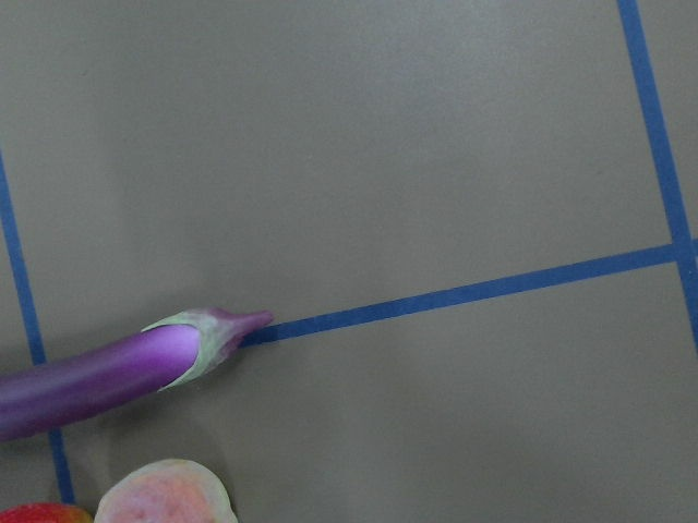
The straight-line distance between the surface at 576,126 and the surface at 558,478 is 20 centimeters.
The surface at 297,148 has a depth from the camera of 30 centimeters.
The estimated distance from the surface at 332,389 to the surface at 187,312 is 10 centimeters.
In this image, the depth of the surface at 576,126 is roughly 28 centimeters.
The range from the camera to the surface at 187,312 is 29 centimeters.
From where the picture was taken, the surface at 574,472 is about 29 centimeters away.
